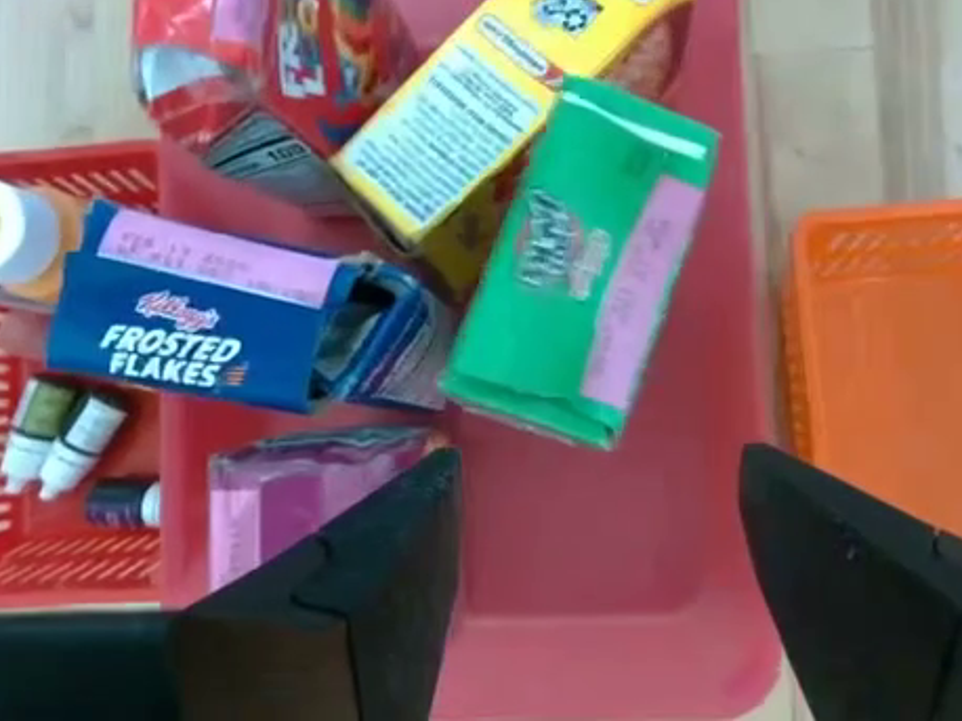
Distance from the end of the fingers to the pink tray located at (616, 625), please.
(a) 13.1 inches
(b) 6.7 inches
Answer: (b) 6.7 inches
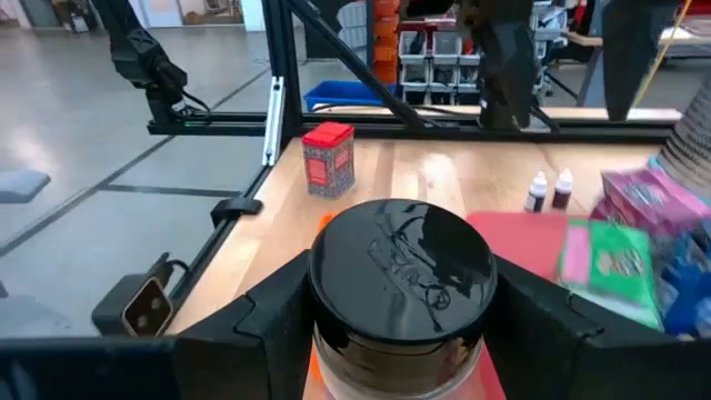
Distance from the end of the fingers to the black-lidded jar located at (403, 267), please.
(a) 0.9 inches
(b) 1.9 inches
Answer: (a) 0.9 inches
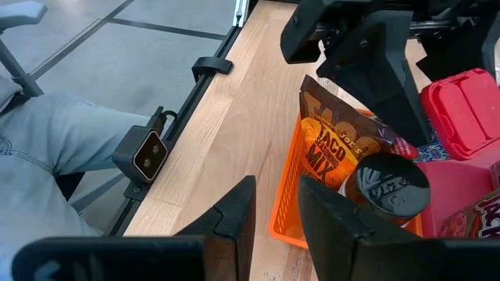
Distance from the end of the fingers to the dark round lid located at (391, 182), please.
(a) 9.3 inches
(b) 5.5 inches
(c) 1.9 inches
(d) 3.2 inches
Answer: (d) 3.2 inches
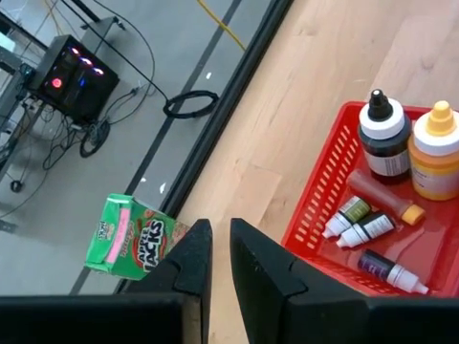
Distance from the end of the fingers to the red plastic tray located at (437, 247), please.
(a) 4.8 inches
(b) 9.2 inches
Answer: (b) 9.2 inches
